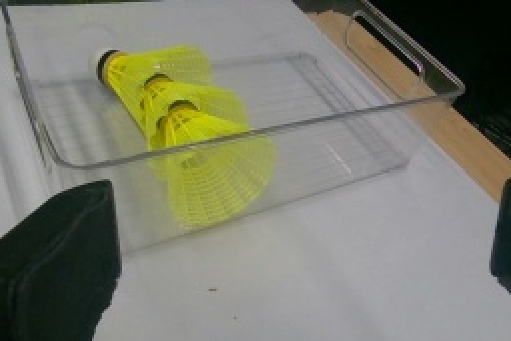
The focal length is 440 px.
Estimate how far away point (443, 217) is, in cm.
31.7
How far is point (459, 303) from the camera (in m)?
0.269
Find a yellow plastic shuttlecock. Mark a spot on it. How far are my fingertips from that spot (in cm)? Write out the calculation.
Where the fingertips would meet: at (302, 195), depth ≈ 11.2 cm
Yellow plastic shuttlecock: at (187, 113), depth ≈ 24.2 cm
Forward = object depth - fingertip depth = 24.2 - 11.2 = 13.0 cm
Right of the fingertips ≈ -5.3 cm
Down from the fingertips ≈ -3.8 cm
Total distance = √(forward² + right² + down²) = √(13.0² + (-5.3)² + (-3.8)²) = 14.5 cm
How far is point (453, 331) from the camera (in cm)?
25.4
